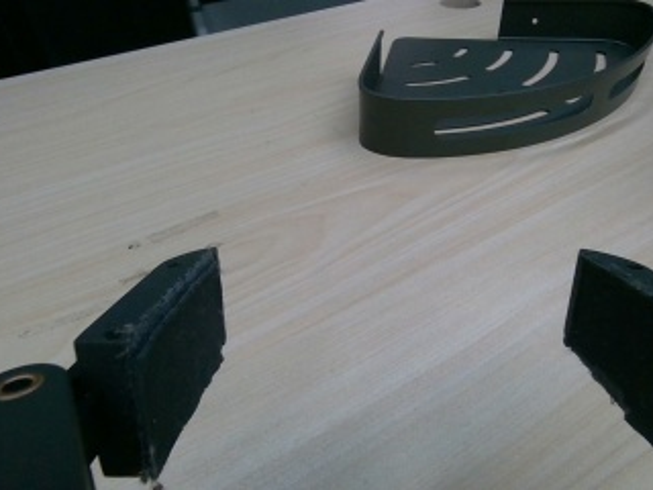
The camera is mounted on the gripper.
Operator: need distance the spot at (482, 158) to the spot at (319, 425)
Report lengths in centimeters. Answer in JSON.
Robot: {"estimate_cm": 19.9}
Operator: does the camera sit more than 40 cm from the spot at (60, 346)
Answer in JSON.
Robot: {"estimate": false}
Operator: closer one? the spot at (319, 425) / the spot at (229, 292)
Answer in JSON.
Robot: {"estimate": "spot at (319, 425)"}
